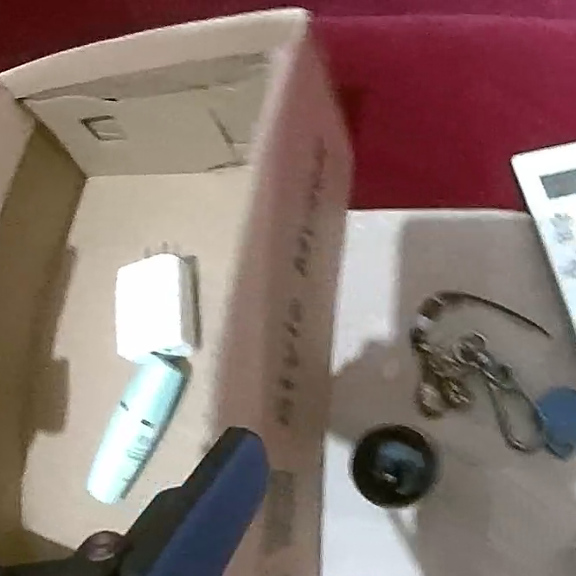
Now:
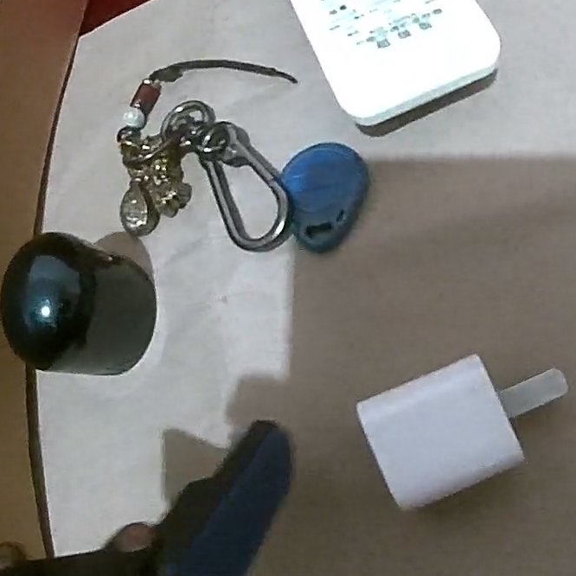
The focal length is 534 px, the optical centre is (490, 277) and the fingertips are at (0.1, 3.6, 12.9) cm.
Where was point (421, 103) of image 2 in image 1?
out of view
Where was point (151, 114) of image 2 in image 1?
[436, 324]
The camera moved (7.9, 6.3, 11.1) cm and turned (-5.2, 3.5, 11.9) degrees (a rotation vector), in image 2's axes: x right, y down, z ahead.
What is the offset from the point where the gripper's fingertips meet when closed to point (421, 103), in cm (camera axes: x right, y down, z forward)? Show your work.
Match in image 1: out of view, so can't triangulate
Depth by eye ≈ 13.6 cm
Right of the camera ≈ -1.8 cm
Down from the camera ≈ -4.6 cm
From the fingertips = (right, down, depth) - fingertips = (-1.8, -4.6, 13.6) - (0.1, 3.6, 12.9) = (-1.9, -8.2, 0.7) cm
Between the fingers? no
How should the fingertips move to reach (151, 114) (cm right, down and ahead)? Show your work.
Match in image 1: (436, 324)
Lens distortion: too large to triangulate
Depth by eye ≈ 15.1 cm
Right of the camera ≈ -11.7 cm
Down from the camera ≈ -5.6 cm
From the fingertips = (right, down, depth) - fingertips = (-11.7, -5.6, 15.1) - (0.1, 3.6, 12.9) = (-11.8, -9.2, 2.2) cm
Between the fingers? no
